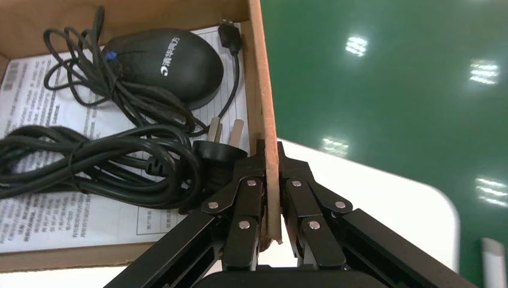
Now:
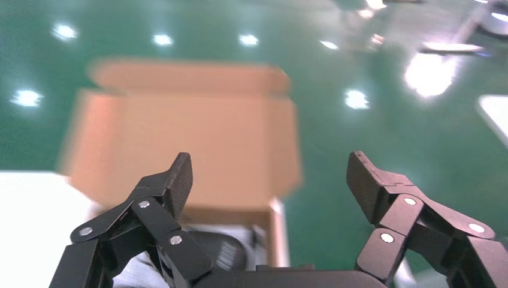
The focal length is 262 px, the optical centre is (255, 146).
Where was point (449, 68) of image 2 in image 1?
out of view
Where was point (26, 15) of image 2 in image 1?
out of view
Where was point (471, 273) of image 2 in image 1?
on the gripper
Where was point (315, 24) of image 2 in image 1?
out of view
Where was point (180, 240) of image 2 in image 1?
on the gripper
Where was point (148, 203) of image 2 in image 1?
on the gripper
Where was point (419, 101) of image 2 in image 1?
out of view
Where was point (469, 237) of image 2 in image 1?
on the gripper
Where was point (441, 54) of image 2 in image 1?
out of view
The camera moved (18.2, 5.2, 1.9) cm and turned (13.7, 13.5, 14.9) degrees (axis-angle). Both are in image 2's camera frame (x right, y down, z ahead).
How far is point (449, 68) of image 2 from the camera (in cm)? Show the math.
In image 1: out of view, so can't triangulate
Depth ≈ 64.1 cm
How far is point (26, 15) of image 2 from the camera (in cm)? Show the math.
In image 1: out of view, so can't triangulate
Depth ≈ 63.4 cm
